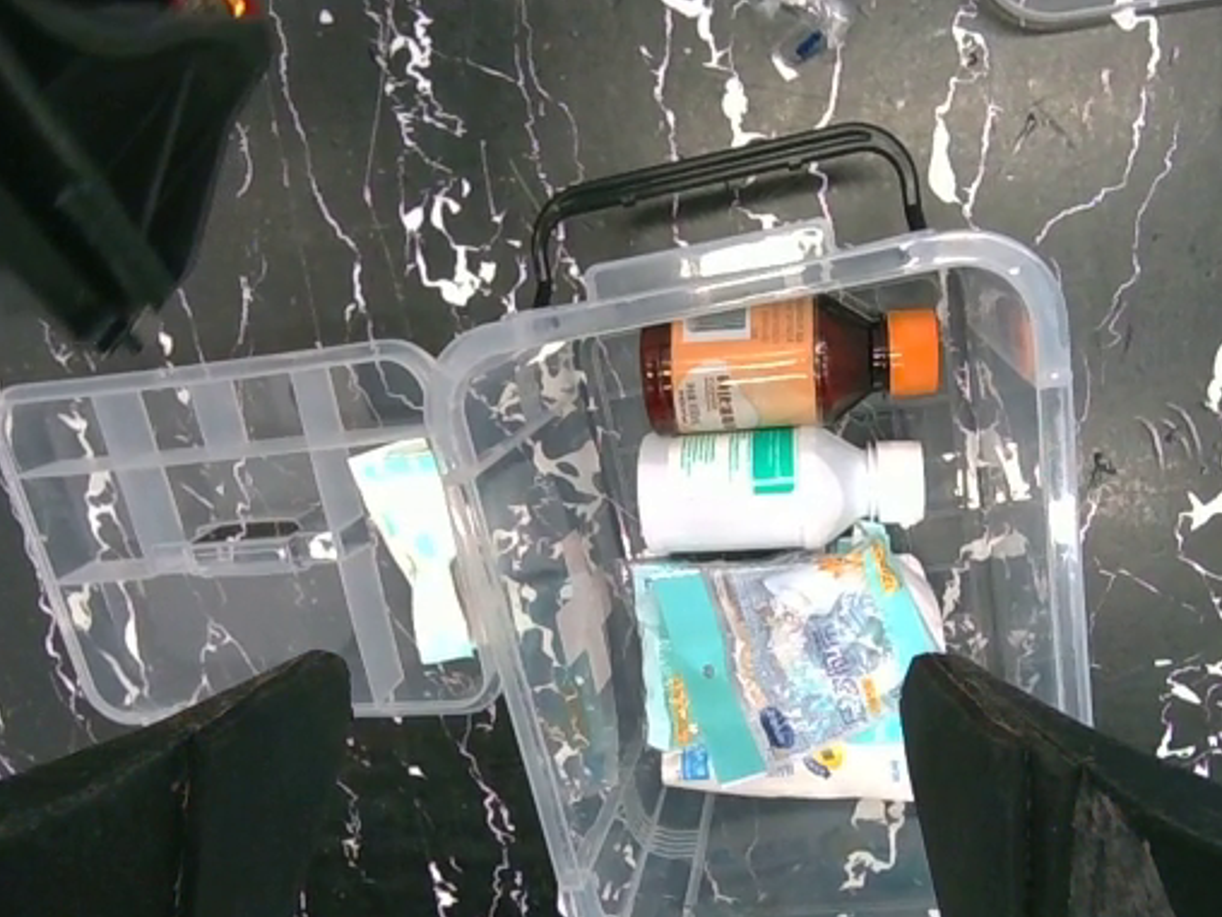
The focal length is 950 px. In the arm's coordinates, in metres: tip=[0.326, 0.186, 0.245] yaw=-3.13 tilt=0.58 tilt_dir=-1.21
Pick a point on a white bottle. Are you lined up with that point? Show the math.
White bottle: pixel (766, 487)
Going straight down, the gripper lands at: (759, 430)
Gap right in the picture ≈ 0.004 m
Gap up in the picture ≈ -0.018 m
Picture right, in the arm's axes = (cos(yaw), sin(yaw)) = (cos(-3.13), sin(-3.13)) = (-1.000, -0.012)
Picture up, in the arm's axes = (-sin(yaw), cos(yaw)) = (0.012, -1.000)
Move = gap right · picture right + gap up · picture up = 0.004 · (-1.000, -0.012) + (-0.018) · (0.012, -1.000) = (-0.004, 0.018) m
Goal = tip + move = (0.326, 0.186) + (-0.004, 0.018) = (0.322, 0.204) m
Distance to move = √((-0.004)² + 0.018²) = 0.018 m
Lined up (within 0.02 m)? 0.018 < 0.02, so yes
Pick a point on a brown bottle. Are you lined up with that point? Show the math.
Brown bottle: pixel (787, 362)
Going straight down, the gripper lands at: (759, 430)
Gap right in the picture ≈ 0.009 m
Gap up in the picture ≈ 0.025 m
Picture right, in the arm's axes = (cos(yaw), sin(yaw)) = (cos(-3.13), sin(-3.13)) = (-1.000, -0.012)
Picture up, in the arm's axes = (-sin(yaw), cos(yaw)) = (0.012, -1.000)
Move = gap right · picture right + gap up · picture up = 0.009 · (-1.000, -0.012) + 0.025 · (0.012, -1.000) = (-0.009, -0.025) m
Goal = tip + move = (0.326, 0.186) + (-0.009, -0.025) = (0.317, 0.161) m
Distance to move = √((-0.009)² + (-0.025)²) = 0.027 m
Lined up (within 0.02 m)? 0.027 ≥ 0.02, so no
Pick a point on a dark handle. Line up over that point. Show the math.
Dark handle: pixel (787, 155)
Going straight down, the gripper lands at: (759, 430)
Gap right in the picture ≈ 0.009 m
Gap up in the picture ≈ 0.086 m
Picture right, in the arm's axes = (cos(yaw), sin(yaw)) = (cos(-3.13), sin(-3.13)) = (-1.000, -0.012)
Picture up, in the arm's axes = (-sin(yaw), cos(yaw)) = (0.012, -1.000)
Move = gap right · picture right + gap up · picture up = 0.009 · (-1.000, -0.012) + 0.086 · (0.012, -1.000) = (-0.008, -0.086) m
Goal = tip + move = (0.326, 0.186) + (-0.008, -0.086) = (0.318, 0.100) m
Distance to move = √((-0.008)² + (-0.086)²) = 0.086 m
Already lined up (within 0.02 m)? 0.086 ≥ 0.02, so no
